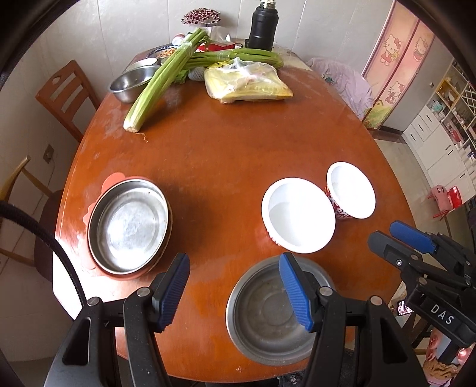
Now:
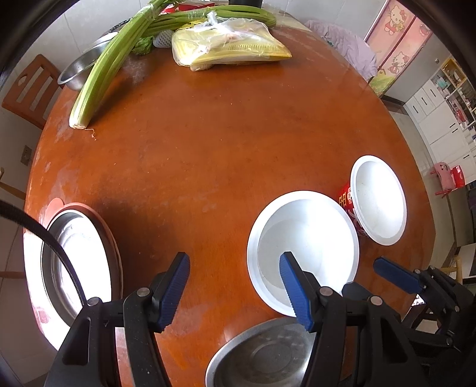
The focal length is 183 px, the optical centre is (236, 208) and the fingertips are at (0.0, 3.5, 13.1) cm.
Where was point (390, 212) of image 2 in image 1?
[362, 202]
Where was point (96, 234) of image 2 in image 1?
[158, 197]
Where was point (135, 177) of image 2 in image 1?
[181, 170]
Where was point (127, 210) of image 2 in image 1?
[175, 190]
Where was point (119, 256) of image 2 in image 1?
[171, 216]
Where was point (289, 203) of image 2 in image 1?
[284, 184]
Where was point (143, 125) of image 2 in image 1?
[187, 137]
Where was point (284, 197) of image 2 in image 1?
[280, 181]
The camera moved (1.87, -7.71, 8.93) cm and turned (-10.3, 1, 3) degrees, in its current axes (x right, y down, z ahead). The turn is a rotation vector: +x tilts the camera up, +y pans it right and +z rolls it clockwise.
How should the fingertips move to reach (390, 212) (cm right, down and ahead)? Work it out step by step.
Match in image 1: (362, 202)
Lens distortion: too large to triangulate
Depth by eye ≈ 17.9 cm
Right of the camera ≈ 20.6 cm
Down from the camera ≈ 0.6 cm
From the fingertips = (right, down, depth) - fingertips = (20.6, 0.6, 17.9) - (0.0, 3.5, 13.1) = (20.6, -2.9, 4.8) cm
Between the fingers? no
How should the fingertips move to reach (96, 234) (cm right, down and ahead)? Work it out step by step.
Match in image 1: (158, 197)
Lens distortion: too large to triangulate
Depth by eye ≈ 12.8 cm
Right of the camera ≈ -12.6 cm
Down from the camera ≈ 2.3 cm
From the fingertips = (right, down, depth) - fingertips = (-12.6, 2.3, 12.8) - (0.0, 3.5, 13.1) = (-12.6, -1.2, -0.3) cm
Between the fingers? no
